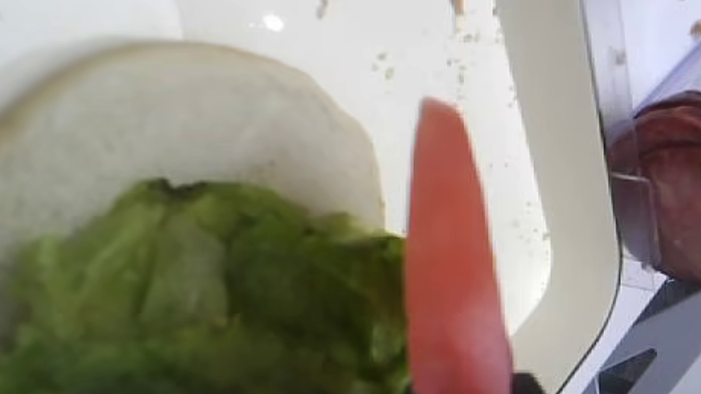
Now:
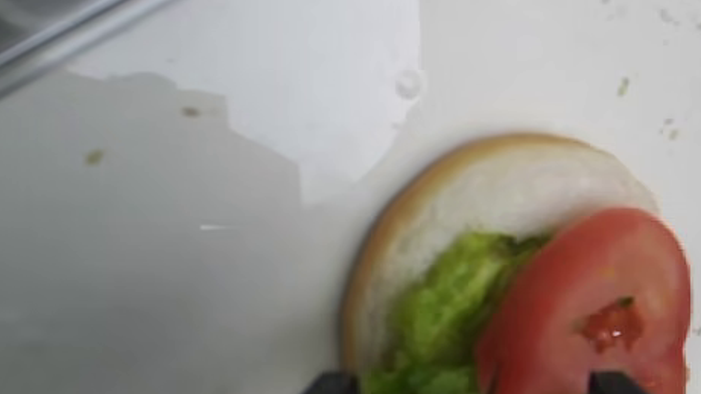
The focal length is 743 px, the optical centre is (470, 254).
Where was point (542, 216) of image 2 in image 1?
[219, 142]
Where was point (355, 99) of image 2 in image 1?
out of view
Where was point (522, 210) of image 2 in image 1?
[189, 131]
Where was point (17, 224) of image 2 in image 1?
out of view
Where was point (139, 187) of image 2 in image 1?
out of view
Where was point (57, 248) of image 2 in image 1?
out of view
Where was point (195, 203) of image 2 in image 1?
out of view
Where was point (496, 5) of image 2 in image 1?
out of view
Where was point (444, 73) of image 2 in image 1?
out of view
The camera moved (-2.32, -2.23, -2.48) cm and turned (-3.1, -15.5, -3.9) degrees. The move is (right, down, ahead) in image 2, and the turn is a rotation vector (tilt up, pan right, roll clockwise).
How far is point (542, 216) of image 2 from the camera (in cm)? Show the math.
Same point in image 1: (219, 142)
Lens distortion: small
Corrected for the turn = (219, 142) rotated by (3.1, 15.5, 3.9) degrees = (436, 97)
Shift in y = 97 - 216 = -119 px
Pixels from centre = 97 - 254 = -157 px
Depth = (focal length * move down - pixels from centre * move ahead) / shift = (743 * (-2.23) - (-157) * (-2.48)) / (-119) = (-1656.89 - 389.36) / (-119) = -2046.25 / (-119) = 17.2 cm
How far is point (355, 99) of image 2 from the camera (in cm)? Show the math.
Same point in image 1: out of view, so can't triangulate
Depth ≈ 15.3 cm
